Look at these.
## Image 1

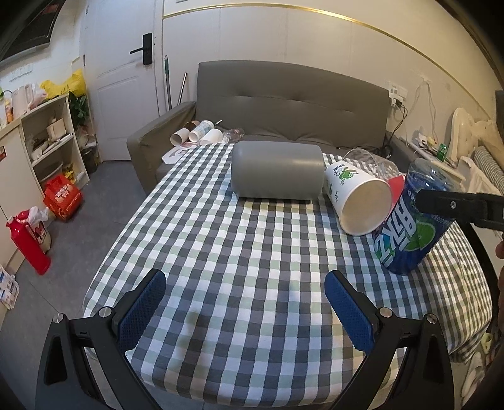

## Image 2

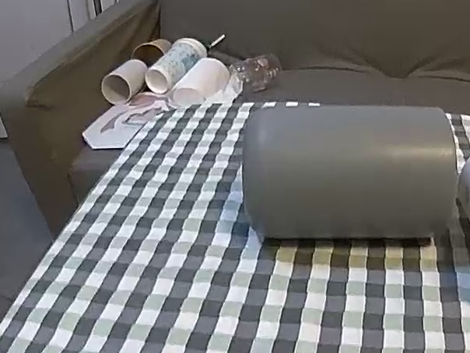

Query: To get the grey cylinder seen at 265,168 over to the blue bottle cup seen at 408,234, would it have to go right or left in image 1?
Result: right
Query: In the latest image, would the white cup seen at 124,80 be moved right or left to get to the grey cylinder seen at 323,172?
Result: right
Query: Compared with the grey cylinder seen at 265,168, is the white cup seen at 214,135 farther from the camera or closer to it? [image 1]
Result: farther
